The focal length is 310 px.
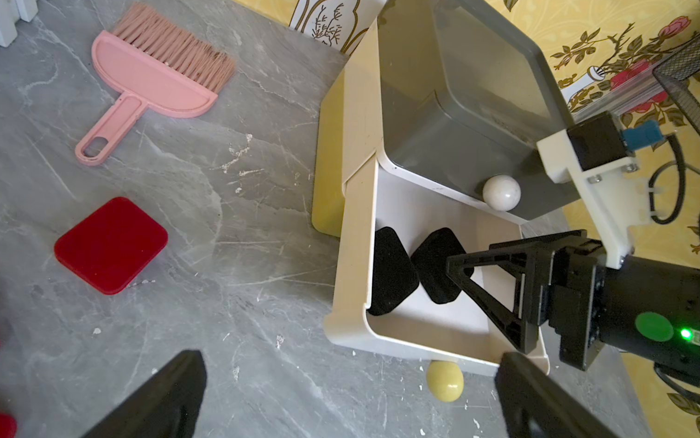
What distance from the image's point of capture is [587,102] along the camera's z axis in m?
0.746

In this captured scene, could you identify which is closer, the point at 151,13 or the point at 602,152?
the point at 602,152

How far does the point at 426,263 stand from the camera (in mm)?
303

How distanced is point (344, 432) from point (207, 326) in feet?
0.509

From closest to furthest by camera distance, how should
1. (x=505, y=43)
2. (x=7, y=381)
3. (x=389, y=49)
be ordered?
(x=7, y=381)
(x=389, y=49)
(x=505, y=43)

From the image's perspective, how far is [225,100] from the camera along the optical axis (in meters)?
0.361

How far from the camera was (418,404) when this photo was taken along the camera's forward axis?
1.157 ft

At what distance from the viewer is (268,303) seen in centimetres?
30.5

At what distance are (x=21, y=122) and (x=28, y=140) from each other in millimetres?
17

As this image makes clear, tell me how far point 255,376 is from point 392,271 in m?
0.145

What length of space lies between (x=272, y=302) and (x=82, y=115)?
23.8 cm

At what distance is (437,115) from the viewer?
215 mm

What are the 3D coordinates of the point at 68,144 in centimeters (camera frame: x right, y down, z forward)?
(-24.5, -6.1, 26.1)

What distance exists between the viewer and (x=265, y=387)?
279 mm

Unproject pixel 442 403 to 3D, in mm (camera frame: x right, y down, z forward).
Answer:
(103, 193, 368)

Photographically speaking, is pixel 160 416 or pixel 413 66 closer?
pixel 160 416

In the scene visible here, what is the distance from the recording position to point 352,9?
489 millimetres

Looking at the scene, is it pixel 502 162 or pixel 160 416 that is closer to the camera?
pixel 160 416

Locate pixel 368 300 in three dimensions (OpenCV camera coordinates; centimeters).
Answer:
(1.2, 5.0, 21.3)

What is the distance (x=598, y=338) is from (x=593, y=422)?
0.184 metres

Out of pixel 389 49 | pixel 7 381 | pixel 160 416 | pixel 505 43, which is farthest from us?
pixel 505 43

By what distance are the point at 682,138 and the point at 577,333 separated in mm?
720

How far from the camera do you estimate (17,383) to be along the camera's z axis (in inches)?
8.04
